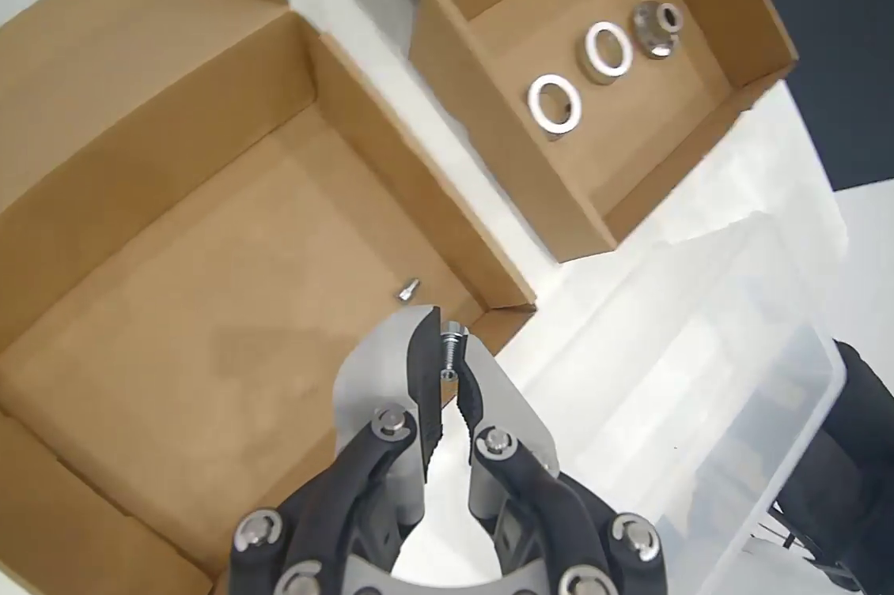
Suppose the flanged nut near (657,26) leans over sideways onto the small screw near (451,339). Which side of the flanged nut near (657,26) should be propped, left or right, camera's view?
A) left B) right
A
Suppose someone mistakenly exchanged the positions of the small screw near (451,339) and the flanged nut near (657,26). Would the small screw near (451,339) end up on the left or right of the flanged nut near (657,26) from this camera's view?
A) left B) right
B
